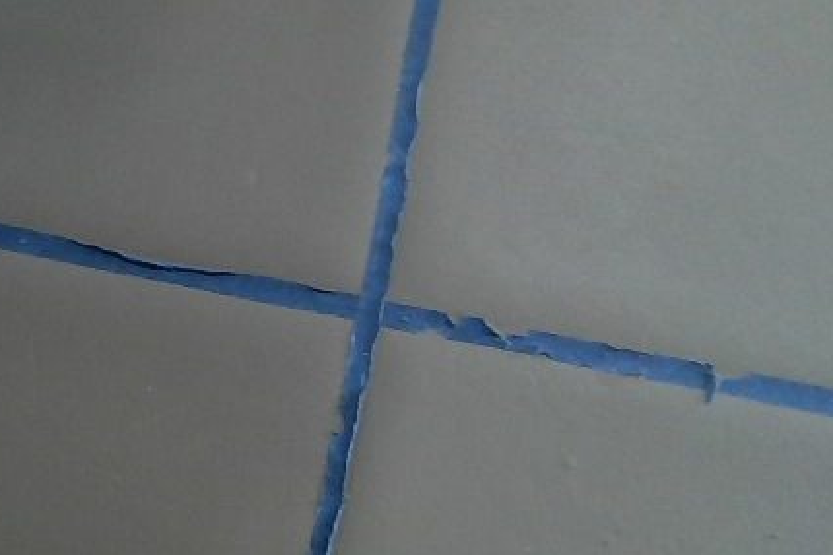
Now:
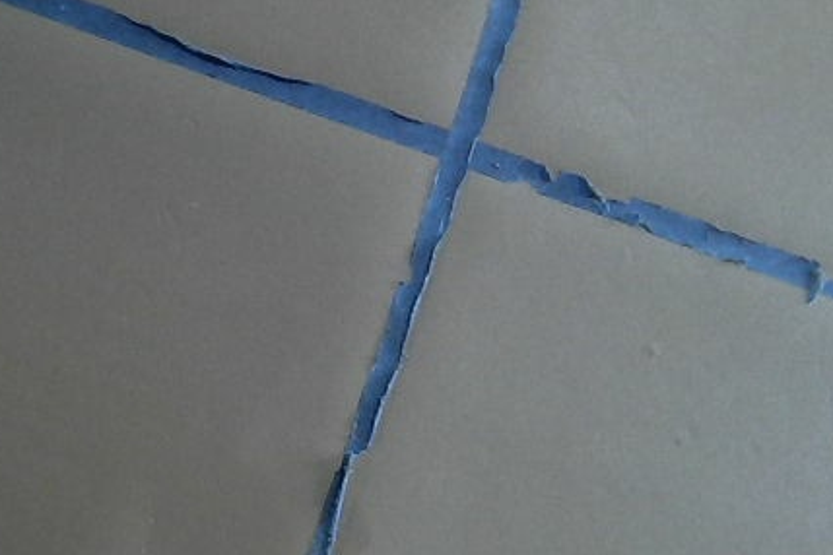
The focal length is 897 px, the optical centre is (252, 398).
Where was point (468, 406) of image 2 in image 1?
[407, 534]
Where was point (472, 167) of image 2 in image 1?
[384, 324]
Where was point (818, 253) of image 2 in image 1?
[710, 356]
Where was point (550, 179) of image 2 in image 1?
[454, 325]
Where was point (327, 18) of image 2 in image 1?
[243, 217]
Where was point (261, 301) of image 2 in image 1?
[214, 465]
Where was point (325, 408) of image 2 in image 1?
[280, 551]
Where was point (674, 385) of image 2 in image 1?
[593, 492]
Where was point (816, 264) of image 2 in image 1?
[709, 367]
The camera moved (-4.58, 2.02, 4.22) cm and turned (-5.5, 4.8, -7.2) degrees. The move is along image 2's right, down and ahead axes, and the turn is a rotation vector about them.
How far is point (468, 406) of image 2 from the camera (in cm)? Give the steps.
In image 1: (407, 534)
Lens distortion: small
With the camera's turn undone = (407, 534) rotated by (5.5, -4.8, 7.2) degrees = (317, 459)
Disparity in x = 317 − 468 = -151 px
Pixels from centre = 317 − 252 = 65 px
Depth = (focal length × move right − pixels from centre × move ahead) ÷ disparity = (897 × (-4.58) − 65 × 4.22) ÷ (-151) = (-4108.26 − 274.3) ÷ (-151) = -4382.56 ÷ (-151) = 29.0 cm
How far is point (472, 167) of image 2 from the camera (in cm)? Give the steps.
In image 1: (384, 324)
Lens distortion: small
With the camera's turn undone = (384, 324) rotated by (5.5, -4.8, 7.2) degrees = (323, 250)
Disparity in x = 323 − 472 = -149 px
Pixels from centre = 323 − 252 = 71 px
Depth = (focal length × move right − pixels from centre × move ahead) ÷ disparity = (897 × (-4.58) − 71 × 4.22) ÷ (-149) = (-4108.26 − 299.62) ÷ (-149) = -4407.88 ÷ (-149) = 29.6 cm
